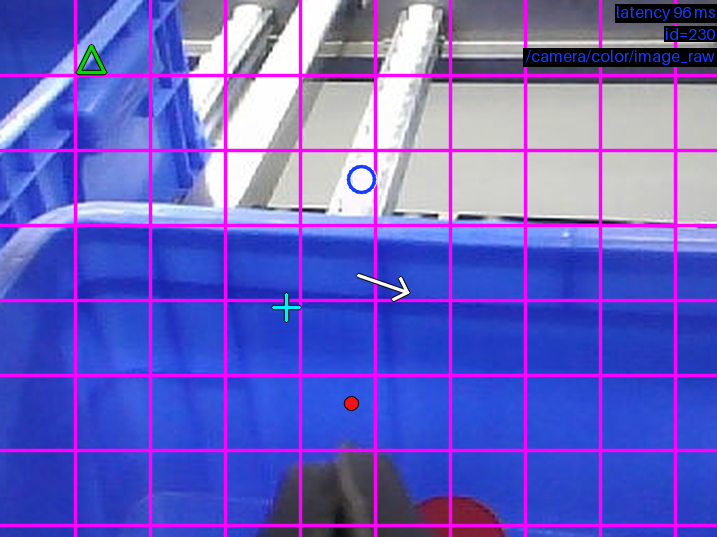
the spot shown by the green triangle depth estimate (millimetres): 552
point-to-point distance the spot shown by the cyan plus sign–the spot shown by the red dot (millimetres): 56
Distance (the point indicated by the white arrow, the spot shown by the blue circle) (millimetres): 355
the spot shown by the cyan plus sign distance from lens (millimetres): 418
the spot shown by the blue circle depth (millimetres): 749
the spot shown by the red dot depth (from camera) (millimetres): 444
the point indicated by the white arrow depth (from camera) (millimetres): 402
